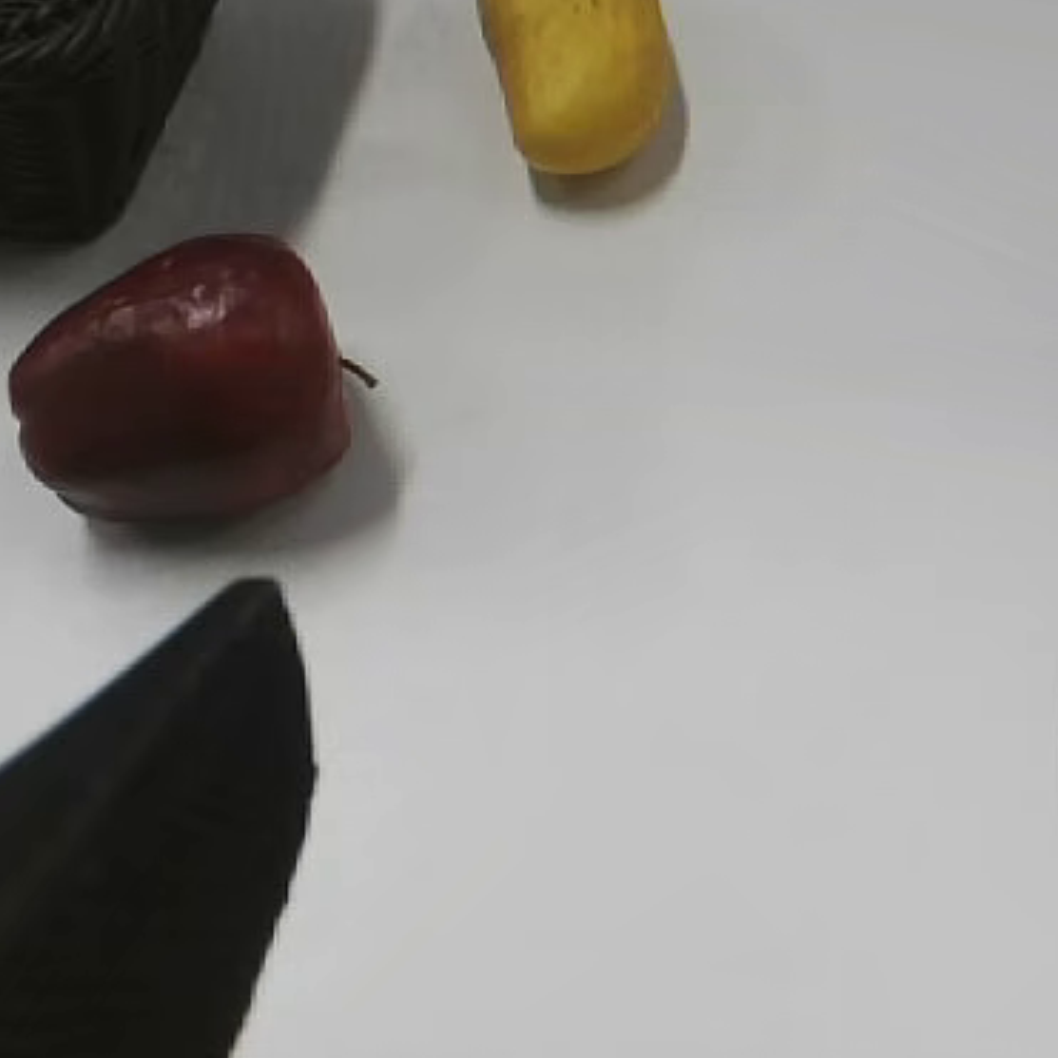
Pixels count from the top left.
To pick up the red apple, how wide is it across? 8.0 cm.
Which object, the yellow-orange oval fruit or the red apple, has more distance to the camera? The yellow-orange oval fruit.
